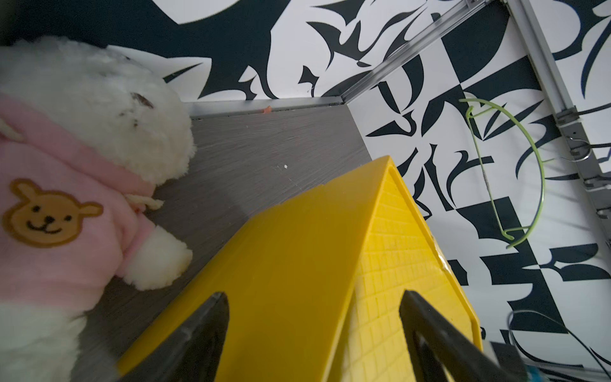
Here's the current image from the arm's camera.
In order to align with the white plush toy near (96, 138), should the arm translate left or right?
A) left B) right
A
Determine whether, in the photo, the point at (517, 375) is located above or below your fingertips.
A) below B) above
A
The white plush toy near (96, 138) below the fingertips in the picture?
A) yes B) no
B
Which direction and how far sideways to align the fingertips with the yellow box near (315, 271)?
0.2 centimeters to the right
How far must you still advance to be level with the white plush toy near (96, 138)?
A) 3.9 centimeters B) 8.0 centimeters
B
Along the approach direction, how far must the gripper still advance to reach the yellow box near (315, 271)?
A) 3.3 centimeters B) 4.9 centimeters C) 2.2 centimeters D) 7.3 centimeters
C
